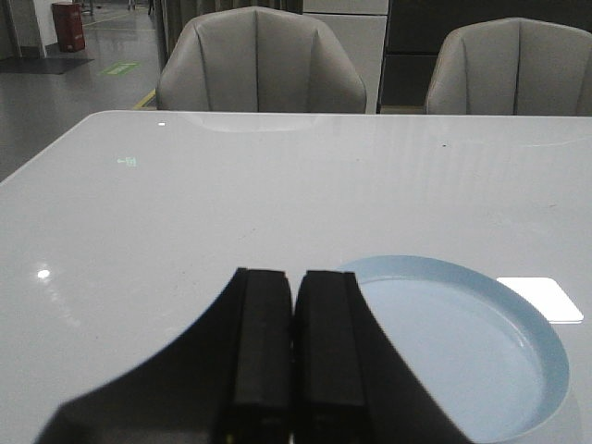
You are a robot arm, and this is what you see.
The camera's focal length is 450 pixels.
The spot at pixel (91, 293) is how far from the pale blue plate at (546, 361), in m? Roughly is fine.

0.36 metres

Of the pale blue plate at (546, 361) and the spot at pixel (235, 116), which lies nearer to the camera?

the pale blue plate at (546, 361)

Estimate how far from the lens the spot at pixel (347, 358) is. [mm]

81 millimetres

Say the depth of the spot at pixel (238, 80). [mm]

1131 millimetres

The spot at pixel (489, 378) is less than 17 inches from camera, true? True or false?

true

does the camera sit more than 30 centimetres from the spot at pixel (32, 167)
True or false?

true

